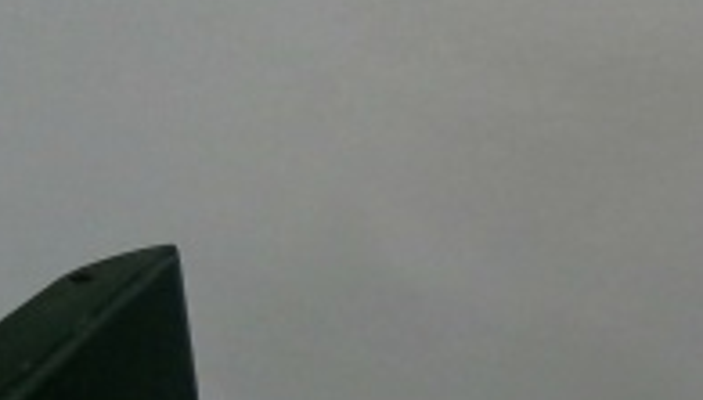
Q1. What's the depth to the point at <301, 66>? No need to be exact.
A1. 0.21 m.

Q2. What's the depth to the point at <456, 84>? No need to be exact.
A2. 0.19 m.

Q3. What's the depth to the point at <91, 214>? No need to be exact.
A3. 0.20 m.

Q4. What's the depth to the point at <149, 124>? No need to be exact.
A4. 0.21 m.

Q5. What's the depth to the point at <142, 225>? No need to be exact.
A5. 0.20 m.

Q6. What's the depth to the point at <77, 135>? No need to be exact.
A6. 0.22 m.

